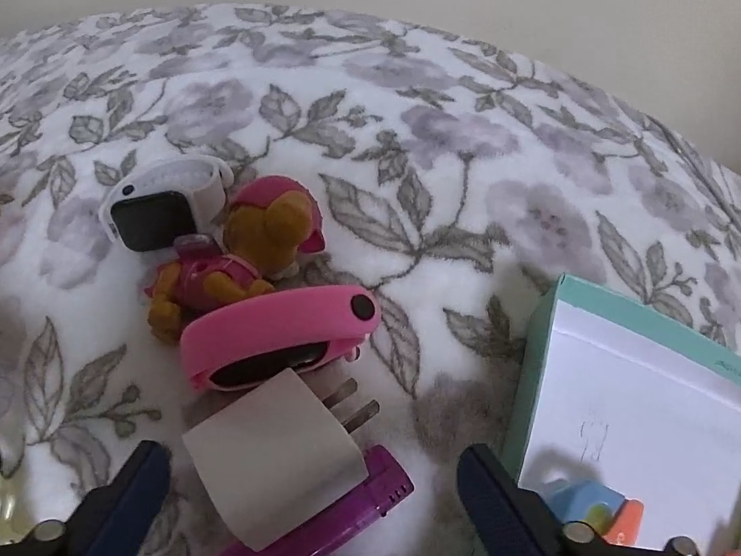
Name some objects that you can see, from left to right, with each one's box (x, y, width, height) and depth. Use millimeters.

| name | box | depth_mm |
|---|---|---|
| white smartwatch | [99, 155, 135, 97] | 158 |
| pink dog toy figure | [146, 176, 179, 168] | 141 |
| pink fitness band | [180, 285, 201, 105] | 110 |
| white power adapter | [183, 369, 184, 182] | 106 |

